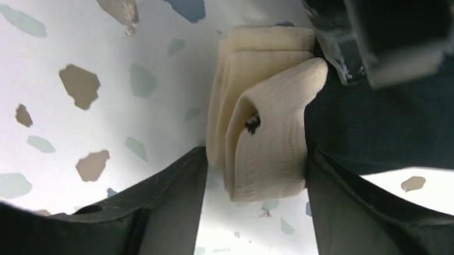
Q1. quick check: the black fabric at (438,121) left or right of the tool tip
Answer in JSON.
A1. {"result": "right"}

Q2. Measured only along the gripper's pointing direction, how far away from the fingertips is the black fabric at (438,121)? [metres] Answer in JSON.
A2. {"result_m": 0.016}

